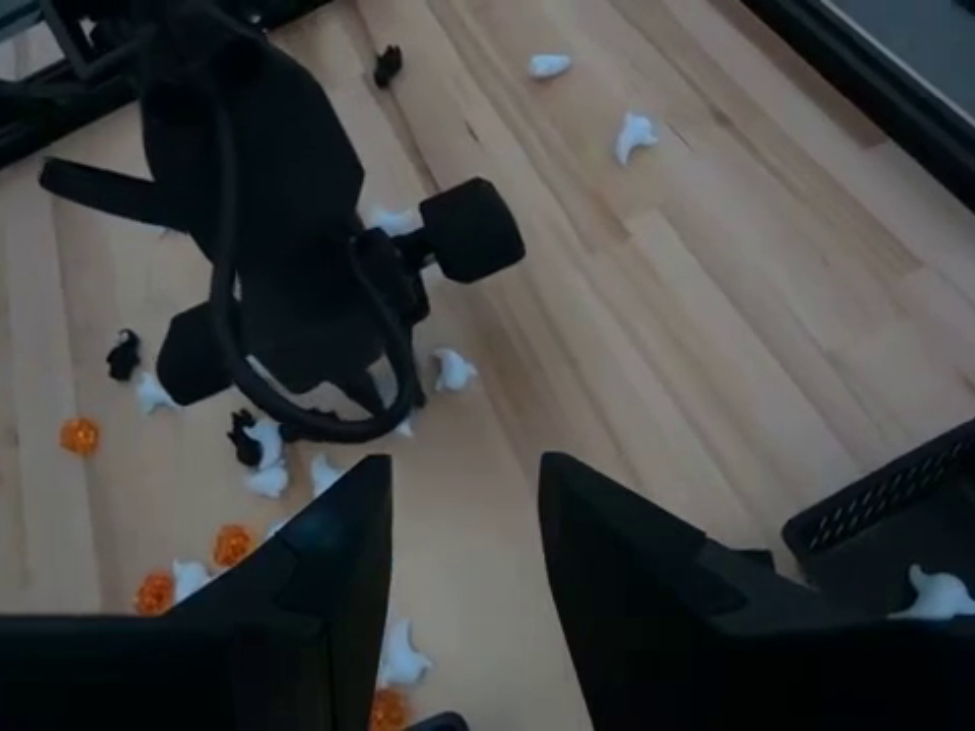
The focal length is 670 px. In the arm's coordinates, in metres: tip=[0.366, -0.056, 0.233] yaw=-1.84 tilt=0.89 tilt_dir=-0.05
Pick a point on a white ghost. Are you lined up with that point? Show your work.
White ghost: pixel (941, 602)
Where the gripper would land, going straight down: (554, 642)
Offset right in the picture ≈ 0.164 m
Offset up in the picture ≈ 0.011 m
Picture right, in the arm's axes = (cos(yaw), sin(yaw)) = (cos(-1.84), sin(-1.84)) = (-0.266, -0.964)
Picture up, in the arm's axes = (-sin(yaw), cos(yaw)) = (0.964, -0.266)
Move = offset right × picture right + offset up × picture up = 0.164 × (-0.266, -0.964) + 0.011 × (0.964, -0.266) = (-0.033, -0.161) m
New position = tip + move = (0.366, -0.056) + (-0.033, -0.161) = (0.333, -0.217) m
Length of the move = √((-0.033)² + (-0.161)²) = 0.164 m
Lined up (within 0.02 m)? 0.164 ≥ 0.02, so no
